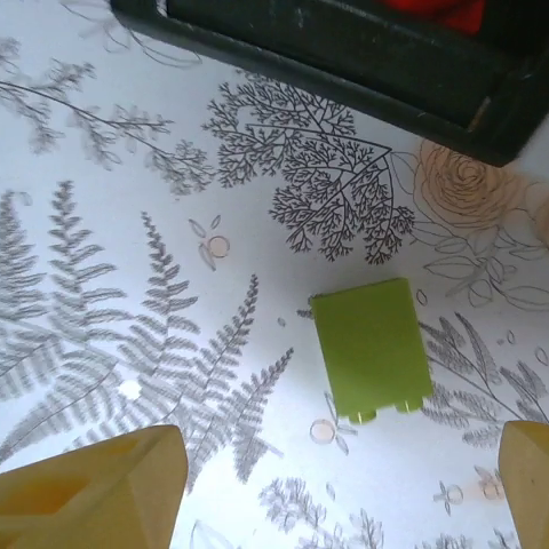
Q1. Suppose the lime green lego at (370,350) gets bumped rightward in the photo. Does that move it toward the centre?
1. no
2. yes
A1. 1

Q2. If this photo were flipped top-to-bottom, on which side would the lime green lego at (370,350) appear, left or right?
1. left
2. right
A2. 2

